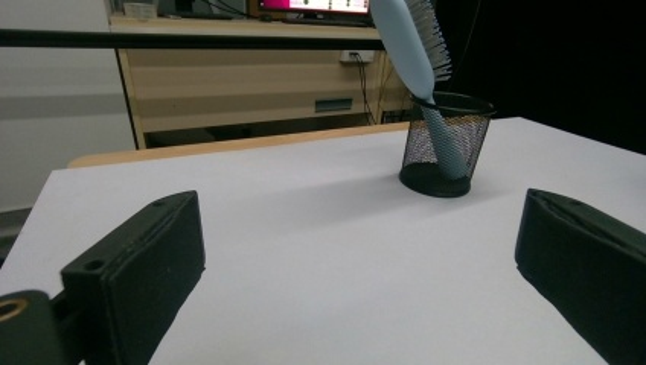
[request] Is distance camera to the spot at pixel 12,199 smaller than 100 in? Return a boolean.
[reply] true
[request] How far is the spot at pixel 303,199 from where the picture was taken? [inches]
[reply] 13.5 in
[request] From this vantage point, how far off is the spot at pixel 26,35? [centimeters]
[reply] 81.7 cm
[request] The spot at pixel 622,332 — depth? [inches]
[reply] 2.5 in
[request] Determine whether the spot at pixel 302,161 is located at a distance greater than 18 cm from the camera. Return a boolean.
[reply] true
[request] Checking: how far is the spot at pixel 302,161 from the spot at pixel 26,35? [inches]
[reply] 34.5 in
